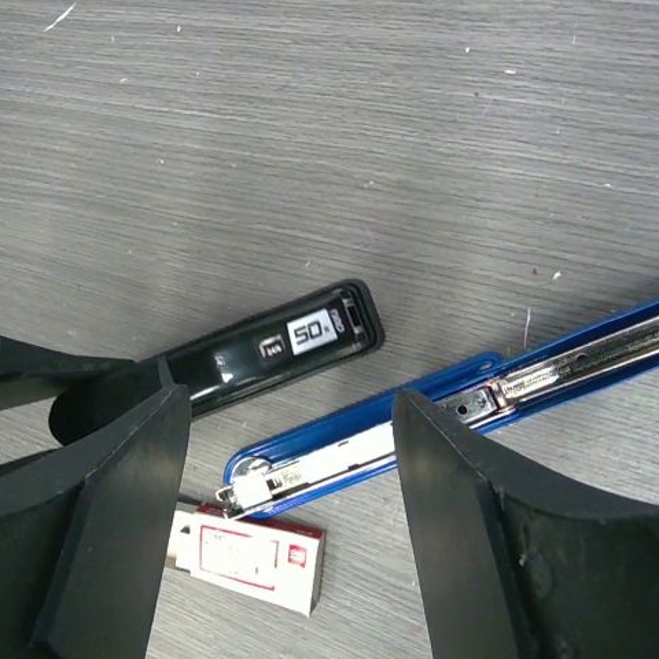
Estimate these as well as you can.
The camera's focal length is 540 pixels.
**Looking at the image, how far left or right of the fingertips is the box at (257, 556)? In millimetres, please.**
left by 18 mm

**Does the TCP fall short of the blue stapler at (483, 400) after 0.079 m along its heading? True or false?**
false

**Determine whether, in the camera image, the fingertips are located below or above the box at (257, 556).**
above

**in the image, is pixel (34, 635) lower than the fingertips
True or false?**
true

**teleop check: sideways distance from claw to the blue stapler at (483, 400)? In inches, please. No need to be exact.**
right by 3 in

